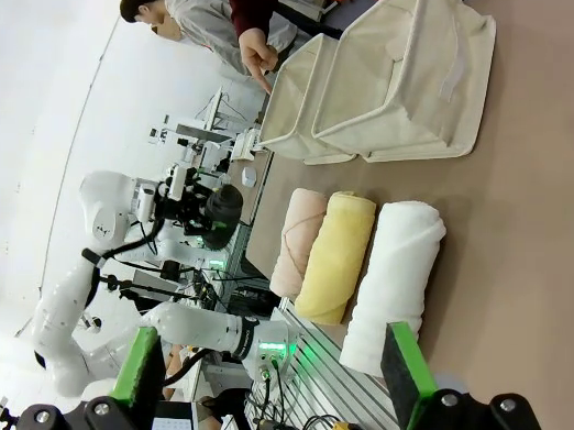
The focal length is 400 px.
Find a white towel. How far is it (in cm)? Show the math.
Location: (410, 229)
Opposite edges: (371, 374), (418, 203)
Apparent size = sqrt((418 - 371)**2 + (374 - 203)**2) = 177 px
Real size ~ 20.9 cm
Distance from the camera = focal length * real size / apparent size = 400 * 20.9 / 177 = 47.2 cm
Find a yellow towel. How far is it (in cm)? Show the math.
Location: (340, 245)
Opposite edges: (316, 322), (355, 196)
Apparent size = sqrt((355 - 316)**2 + (322 - 196)**2) = 132 px
Real size ~ 20.9 cm
Distance from the camera = focal length * real size / apparent size = 400 * 20.9 / 132 = 63.3 cm
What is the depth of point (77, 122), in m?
4.18
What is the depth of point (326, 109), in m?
0.68
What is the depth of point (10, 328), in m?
3.96
